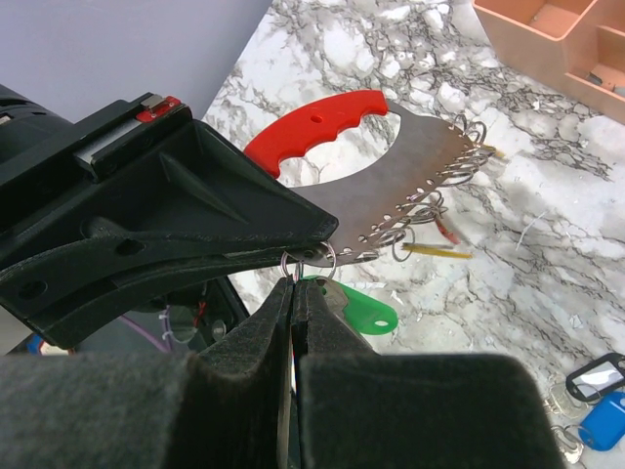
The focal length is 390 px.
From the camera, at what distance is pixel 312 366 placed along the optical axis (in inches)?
1.33

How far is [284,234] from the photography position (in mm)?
154

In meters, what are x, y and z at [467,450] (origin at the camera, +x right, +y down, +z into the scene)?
(0.012, 0.016, 0.029)

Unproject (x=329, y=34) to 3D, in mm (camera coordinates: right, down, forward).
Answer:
(21, -276, 524)

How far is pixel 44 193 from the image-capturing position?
141 millimetres

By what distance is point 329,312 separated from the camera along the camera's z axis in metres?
0.105

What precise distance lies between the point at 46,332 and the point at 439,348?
1.053ft

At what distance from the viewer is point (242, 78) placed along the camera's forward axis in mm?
631

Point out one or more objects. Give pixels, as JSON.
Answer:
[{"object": "green key", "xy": [363, 313]}, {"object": "red-handled keyring", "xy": [376, 166]}]

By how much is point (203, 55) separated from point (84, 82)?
0.194 metres

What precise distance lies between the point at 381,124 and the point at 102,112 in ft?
1.129

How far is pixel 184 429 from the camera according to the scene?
0.030 meters

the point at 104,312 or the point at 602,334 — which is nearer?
the point at 104,312

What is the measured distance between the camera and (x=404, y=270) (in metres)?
0.400

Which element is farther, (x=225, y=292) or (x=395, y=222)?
(x=225, y=292)

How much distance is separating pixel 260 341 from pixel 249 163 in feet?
0.331

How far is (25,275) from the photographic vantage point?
0.122 meters

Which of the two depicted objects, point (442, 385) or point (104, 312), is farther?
point (104, 312)
